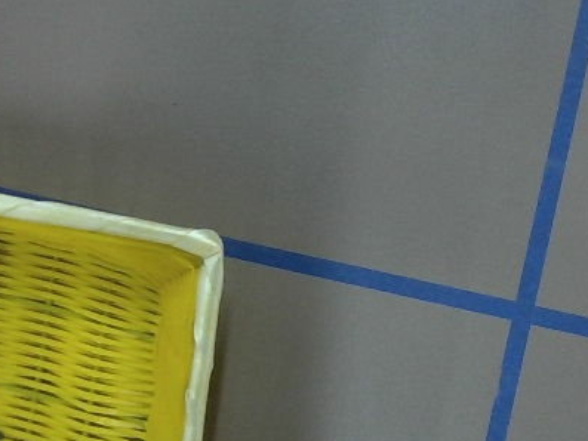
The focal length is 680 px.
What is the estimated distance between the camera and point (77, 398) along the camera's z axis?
0.359 meters

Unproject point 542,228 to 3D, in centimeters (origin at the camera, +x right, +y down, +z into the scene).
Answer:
(12.8, 0.4, 34.6)

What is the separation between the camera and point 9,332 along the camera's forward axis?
1.190 ft

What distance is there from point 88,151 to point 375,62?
0.518ft

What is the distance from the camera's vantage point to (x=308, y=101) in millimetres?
354

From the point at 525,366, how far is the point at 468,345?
0.031 meters

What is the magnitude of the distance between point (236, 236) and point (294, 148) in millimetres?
55

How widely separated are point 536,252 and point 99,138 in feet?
0.772

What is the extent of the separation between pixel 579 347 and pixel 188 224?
212 mm

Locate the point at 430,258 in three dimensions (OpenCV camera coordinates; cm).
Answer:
(7.0, 2.0, 35.1)

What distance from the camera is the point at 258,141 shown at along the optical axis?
35.7 centimetres

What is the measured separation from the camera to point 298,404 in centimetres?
35.9

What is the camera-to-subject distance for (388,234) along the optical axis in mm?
352

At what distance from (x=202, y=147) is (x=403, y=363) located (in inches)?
6.04

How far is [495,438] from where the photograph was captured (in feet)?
1.154

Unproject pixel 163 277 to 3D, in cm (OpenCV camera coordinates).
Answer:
(-6.1, 2.6, 32.6)

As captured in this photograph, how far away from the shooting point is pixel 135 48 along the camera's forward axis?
0.362 meters

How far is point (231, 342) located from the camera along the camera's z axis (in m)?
0.360
